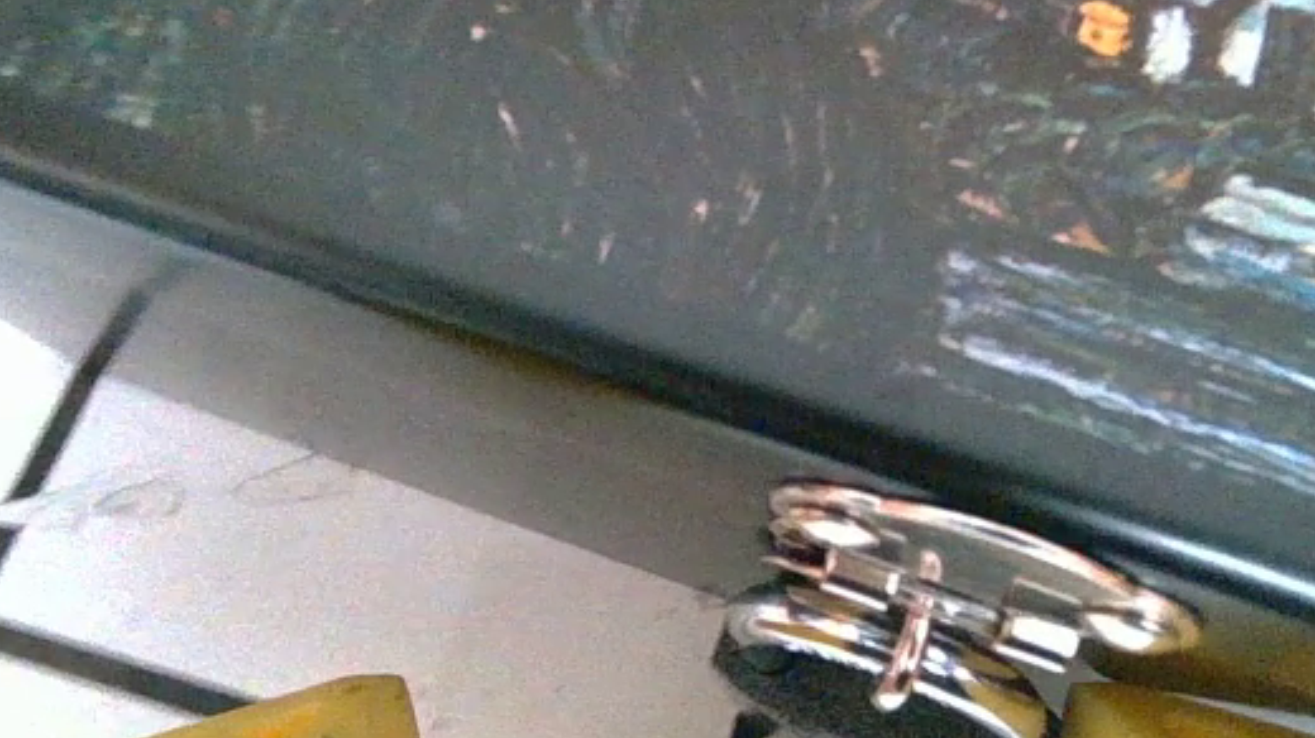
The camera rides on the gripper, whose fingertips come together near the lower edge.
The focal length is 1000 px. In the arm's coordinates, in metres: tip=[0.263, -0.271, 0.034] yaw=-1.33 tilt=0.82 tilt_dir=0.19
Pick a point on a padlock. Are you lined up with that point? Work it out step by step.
Padlock: at (911, 668)
Where the gripper would land if it went straight down: (724, 729)
Error right in the image ≈ 0.011 m
Error up in the image ≈ 0.004 m
Image right, in the arm's axes = (cos(yaw), sin(yaw)) = (cos(-1.33), sin(-1.33)) = (0.238, -0.971)
Image up, in the arm's axes = (-sin(yaw), cos(yaw)) = (0.971, 0.238)
Move = error right × image right + error up × image up = 0.011 × (0.238, -0.971) + 0.004 × (0.971, 0.238) = (0.007, -0.010) m
New position = tip + move = (0.263, -0.271) + (0.007, -0.010) = (0.270, -0.281) m
Distance to move = √(0.007² + (-0.010)²) = 0.012 m
Lined up (within 0.02 m)? 0.012 < 0.02, so yes
